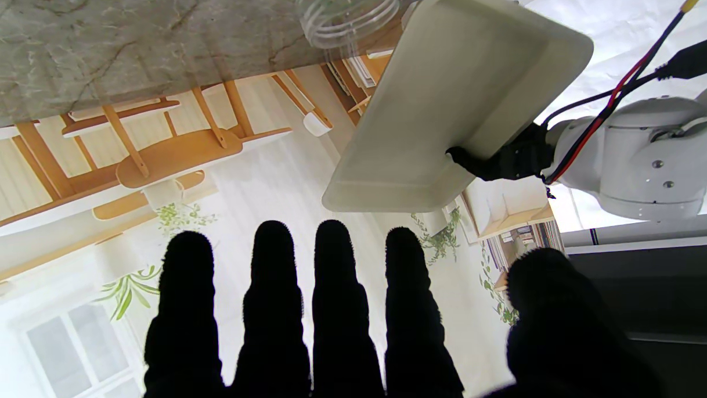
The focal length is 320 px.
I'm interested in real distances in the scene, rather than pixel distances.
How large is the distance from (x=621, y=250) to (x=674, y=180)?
3334 millimetres

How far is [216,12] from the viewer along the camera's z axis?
0.34 m

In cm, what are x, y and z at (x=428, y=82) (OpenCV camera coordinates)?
(8.2, -12.6, 34.7)

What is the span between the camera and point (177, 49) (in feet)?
1.24

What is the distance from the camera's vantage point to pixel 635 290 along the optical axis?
8.755ft

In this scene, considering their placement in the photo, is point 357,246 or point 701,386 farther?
point 701,386

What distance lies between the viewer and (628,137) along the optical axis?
0.926ft

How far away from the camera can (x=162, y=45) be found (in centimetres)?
35.6

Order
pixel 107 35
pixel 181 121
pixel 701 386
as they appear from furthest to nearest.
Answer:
pixel 701 386
pixel 181 121
pixel 107 35

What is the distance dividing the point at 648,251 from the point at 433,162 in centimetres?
325.2

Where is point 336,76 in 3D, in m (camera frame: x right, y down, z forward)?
(-0.034, -0.248, 0.647)

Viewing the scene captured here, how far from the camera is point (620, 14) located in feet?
4.19

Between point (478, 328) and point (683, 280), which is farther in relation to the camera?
point (683, 280)

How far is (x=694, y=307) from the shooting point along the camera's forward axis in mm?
2360

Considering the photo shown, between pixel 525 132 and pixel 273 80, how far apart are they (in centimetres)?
43.0

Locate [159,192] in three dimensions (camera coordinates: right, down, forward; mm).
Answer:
(-278, -9, 453)

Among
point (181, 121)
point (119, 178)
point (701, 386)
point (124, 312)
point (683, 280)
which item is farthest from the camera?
point (683, 280)

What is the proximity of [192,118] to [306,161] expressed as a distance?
194 millimetres

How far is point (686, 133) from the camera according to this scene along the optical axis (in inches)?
9.92

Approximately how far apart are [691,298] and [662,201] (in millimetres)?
3241

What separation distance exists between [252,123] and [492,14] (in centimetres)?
39.3

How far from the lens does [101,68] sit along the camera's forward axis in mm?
355

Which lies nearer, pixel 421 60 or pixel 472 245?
pixel 421 60
